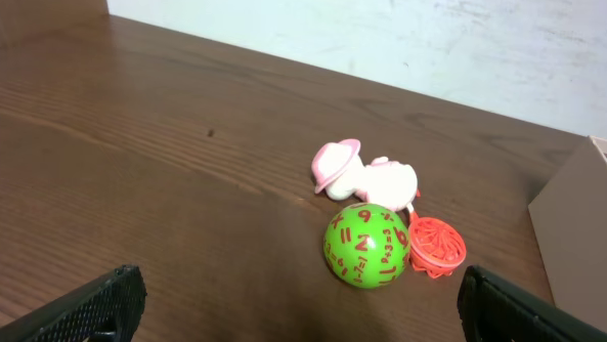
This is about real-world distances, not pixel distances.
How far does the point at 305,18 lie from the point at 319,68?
0.09 m

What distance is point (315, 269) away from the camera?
281 millimetres

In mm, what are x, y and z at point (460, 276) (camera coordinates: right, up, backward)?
(140, -95, -300)

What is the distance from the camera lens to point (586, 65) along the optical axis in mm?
498

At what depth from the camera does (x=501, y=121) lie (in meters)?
0.55

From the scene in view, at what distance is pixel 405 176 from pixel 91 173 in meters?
0.31

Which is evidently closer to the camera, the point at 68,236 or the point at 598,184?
the point at 68,236

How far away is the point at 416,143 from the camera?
45.9 centimetres

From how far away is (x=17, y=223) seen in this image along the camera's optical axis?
263 mm

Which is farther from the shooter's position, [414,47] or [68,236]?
[414,47]

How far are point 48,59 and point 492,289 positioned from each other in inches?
23.73

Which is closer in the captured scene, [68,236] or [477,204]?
[68,236]

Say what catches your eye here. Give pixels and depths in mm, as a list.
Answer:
- green numbered ball [366, 245]: 236 mm
- orange lattice ball [436, 245]: 290 mm
- pink-and-white toy [364, 176]: 331 mm

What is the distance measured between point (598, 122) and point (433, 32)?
0.31 metres

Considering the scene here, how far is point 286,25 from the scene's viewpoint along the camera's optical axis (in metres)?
0.57

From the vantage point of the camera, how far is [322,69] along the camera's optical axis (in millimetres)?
599

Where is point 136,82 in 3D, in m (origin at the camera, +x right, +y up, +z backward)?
(-0.237, 0.126, -0.461)

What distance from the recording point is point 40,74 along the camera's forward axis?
0.44 metres
